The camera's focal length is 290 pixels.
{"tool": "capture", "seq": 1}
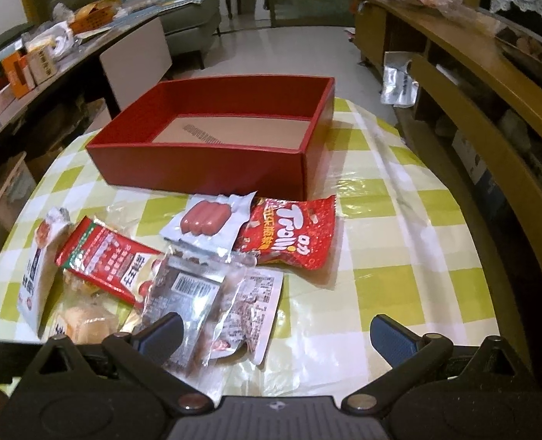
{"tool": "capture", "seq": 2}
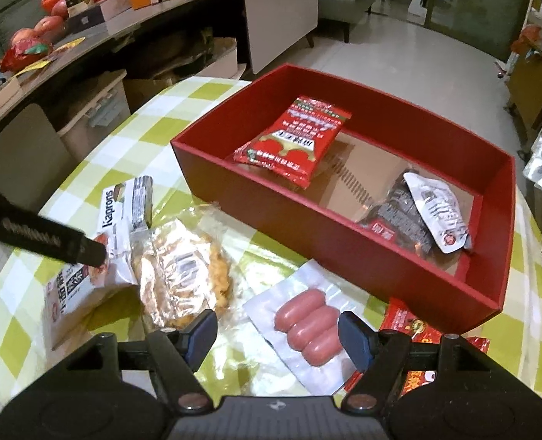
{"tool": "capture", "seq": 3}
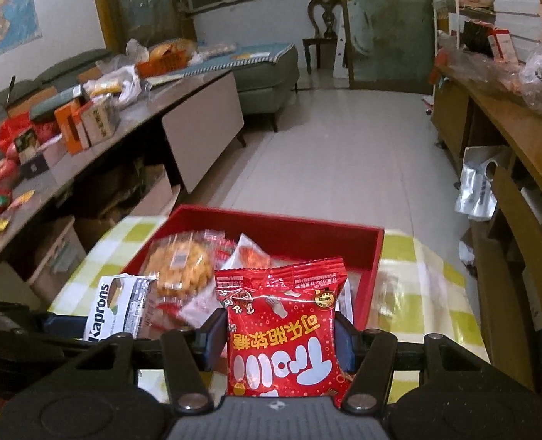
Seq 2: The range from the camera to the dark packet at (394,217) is two hundred thirty-three millimetres.
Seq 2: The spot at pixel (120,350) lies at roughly seventy-four millimetres from the camera.
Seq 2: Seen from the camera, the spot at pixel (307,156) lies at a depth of two hundred thirty millimetres.
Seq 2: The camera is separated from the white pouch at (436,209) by two hundred twenty-four millimetres.
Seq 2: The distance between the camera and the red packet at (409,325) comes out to one hundred seventy-six millimetres.
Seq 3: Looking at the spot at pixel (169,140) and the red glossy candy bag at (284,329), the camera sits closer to the red glossy candy bag at (284,329).
